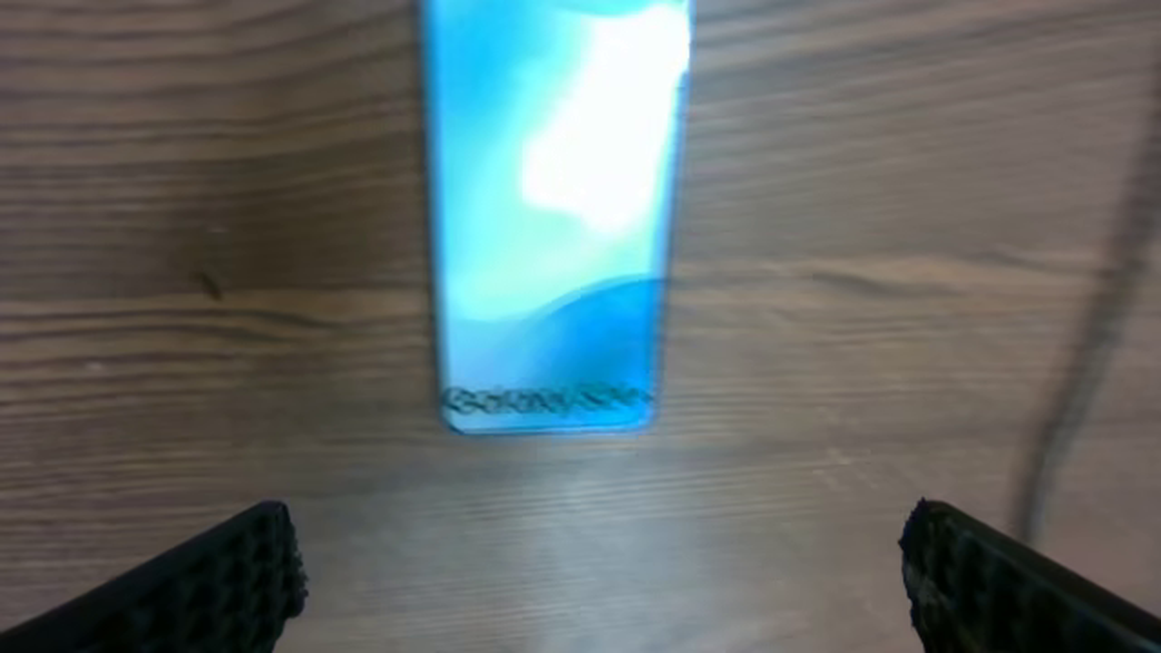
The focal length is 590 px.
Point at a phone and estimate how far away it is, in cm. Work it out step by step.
Position in the image: (554, 73)
Edge pixels: (432, 216), (670, 216)
Size in the image = 670 - 432 = 238 px
True size ≈ 7.6 cm
Depth = focal length · true size / size in the image = 590 · 7.6 / 238 = 18.8 cm
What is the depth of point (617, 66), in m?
0.177
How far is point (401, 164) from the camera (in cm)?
18.5
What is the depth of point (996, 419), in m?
0.250
